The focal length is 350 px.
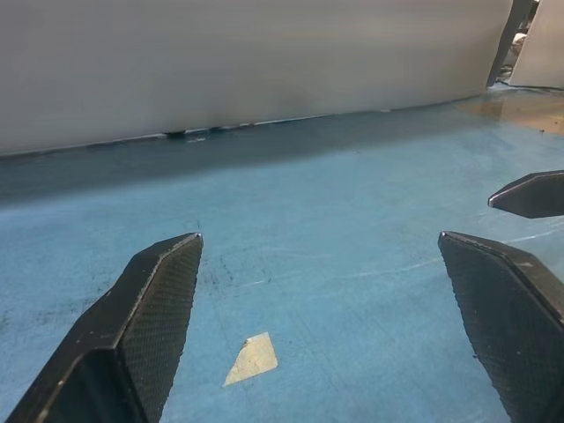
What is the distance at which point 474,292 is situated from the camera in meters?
0.086

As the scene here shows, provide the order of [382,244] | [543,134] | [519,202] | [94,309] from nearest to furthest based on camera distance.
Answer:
[94,309]
[519,202]
[382,244]
[543,134]

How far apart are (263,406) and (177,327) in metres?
0.098

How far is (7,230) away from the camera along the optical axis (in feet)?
1.017

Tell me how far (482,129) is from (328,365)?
54.6cm

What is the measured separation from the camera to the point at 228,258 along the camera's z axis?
0.260m

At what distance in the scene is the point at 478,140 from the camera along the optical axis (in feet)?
1.692

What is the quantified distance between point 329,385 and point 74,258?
0.217 meters

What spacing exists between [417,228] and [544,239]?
0.326 feet

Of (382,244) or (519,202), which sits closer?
(519,202)

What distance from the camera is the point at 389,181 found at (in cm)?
39.1

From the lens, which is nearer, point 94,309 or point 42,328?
point 94,309

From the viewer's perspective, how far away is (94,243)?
0.939 feet

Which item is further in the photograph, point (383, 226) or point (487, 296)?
point (383, 226)

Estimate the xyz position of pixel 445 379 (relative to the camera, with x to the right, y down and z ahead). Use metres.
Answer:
(0.081, 0.083, 0.171)

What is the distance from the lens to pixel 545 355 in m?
0.064

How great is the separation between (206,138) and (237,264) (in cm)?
32.4

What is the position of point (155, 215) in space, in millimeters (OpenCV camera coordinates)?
(-120, 2, 325)

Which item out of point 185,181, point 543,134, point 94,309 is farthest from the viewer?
point 543,134

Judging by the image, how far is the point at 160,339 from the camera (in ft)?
0.249

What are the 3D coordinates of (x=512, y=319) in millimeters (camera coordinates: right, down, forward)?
(48, 22, 72)

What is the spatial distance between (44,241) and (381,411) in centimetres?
29.0

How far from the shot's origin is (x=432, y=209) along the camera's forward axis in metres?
0.332
